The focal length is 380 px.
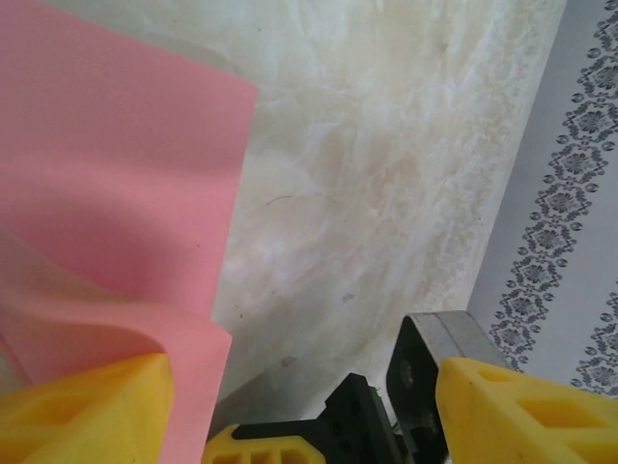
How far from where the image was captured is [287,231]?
0.496 feet

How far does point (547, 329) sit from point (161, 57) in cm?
70.5

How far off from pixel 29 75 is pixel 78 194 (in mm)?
24

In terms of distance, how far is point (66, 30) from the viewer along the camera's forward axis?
2.83 inches

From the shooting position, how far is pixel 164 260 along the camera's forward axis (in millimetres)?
103

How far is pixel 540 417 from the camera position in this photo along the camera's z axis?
72 millimetres

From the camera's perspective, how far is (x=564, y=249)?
57.8 centimetres

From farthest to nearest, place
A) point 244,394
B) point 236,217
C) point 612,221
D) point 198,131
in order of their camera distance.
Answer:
point 612,221 → point 244,394 → point 236,217 → point 198,131

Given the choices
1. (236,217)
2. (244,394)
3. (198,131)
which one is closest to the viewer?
(198,131)

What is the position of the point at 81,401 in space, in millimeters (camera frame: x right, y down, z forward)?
(-41, 31, 70)

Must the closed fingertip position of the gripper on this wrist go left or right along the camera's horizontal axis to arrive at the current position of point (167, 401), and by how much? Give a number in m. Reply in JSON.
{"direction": "left", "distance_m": 0.033}

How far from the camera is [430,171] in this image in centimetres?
26.5

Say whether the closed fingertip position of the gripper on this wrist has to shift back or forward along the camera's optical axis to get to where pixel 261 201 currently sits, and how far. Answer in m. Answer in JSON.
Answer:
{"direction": "forward", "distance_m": 0.040}

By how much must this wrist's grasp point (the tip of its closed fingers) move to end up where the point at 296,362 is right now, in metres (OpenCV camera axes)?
(-0.004, 0.031, 0.100)

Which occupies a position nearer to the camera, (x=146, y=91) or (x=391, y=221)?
(x=146, y=91)

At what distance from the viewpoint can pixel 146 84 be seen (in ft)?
0.281

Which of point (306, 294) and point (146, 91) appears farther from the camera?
point (306, 294)

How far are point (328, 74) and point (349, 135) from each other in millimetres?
31

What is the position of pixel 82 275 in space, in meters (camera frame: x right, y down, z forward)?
(-0.051, 0.009, 0.087)

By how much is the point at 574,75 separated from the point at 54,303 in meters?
0.665

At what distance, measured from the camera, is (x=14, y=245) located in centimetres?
7.5

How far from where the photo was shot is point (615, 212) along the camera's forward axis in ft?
1.762

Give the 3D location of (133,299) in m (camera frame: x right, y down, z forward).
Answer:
(-0.042, 0.016, 0.094)

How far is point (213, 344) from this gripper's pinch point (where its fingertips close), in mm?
29

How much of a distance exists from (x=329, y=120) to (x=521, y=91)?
38.6cm

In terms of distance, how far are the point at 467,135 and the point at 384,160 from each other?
5.85 inches

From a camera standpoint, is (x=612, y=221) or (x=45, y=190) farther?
(x=612, y=221)
